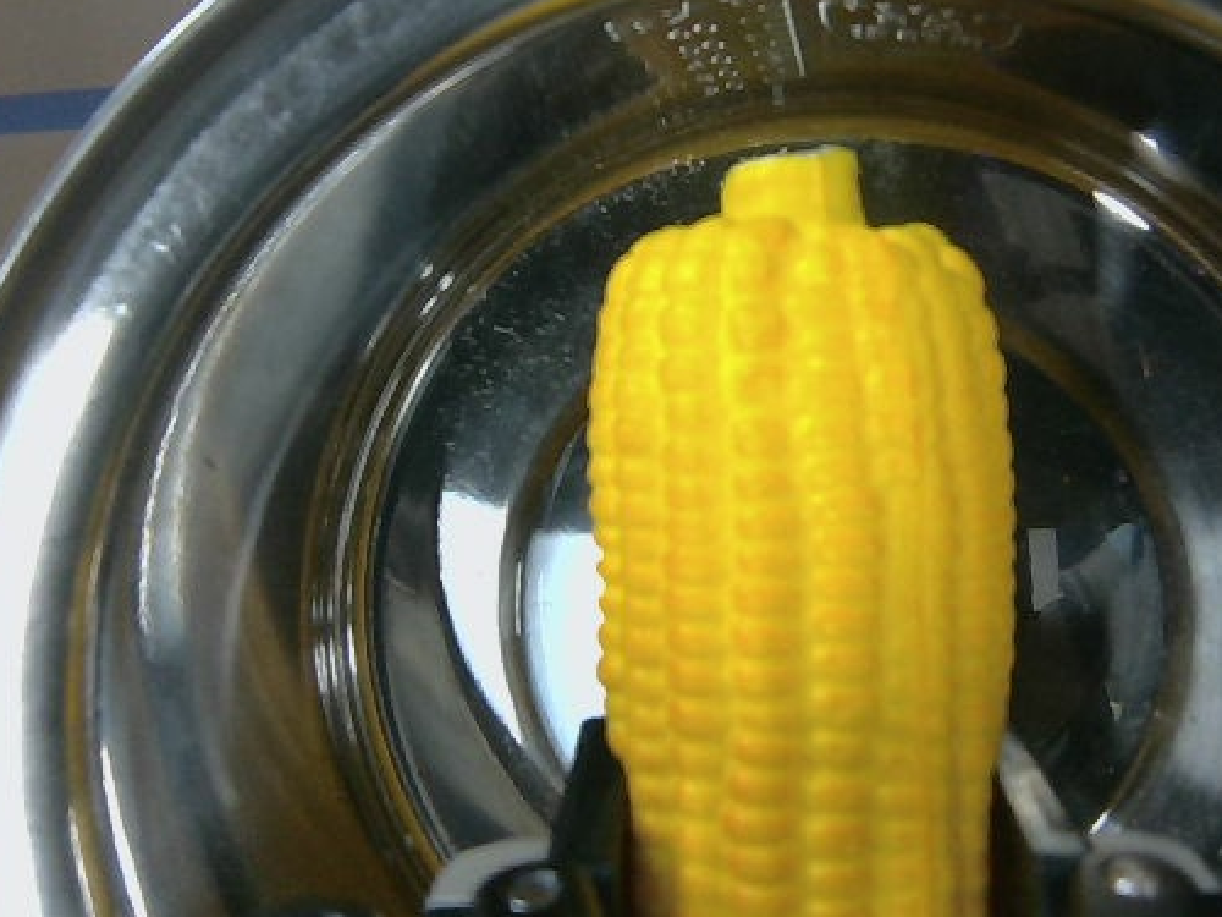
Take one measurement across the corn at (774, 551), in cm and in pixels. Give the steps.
Physical size ≈ 5.1 cm
Edges: (602, 551), (1010, 551)
Size in pixels = 1010 - 602 = 408 px
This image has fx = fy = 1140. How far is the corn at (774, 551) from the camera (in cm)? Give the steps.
Depth = focal length × physical size / size in pixels = 1140 × 5.1 / 408 = 14.2 cm
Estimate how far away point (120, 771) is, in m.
0.16
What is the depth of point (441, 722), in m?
0.22
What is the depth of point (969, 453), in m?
0.14
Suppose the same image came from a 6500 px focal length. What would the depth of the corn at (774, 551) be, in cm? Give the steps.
Depth = focal length × physical size / size in pixels = 6500 × 5.1 / 408 = 81.2 cm
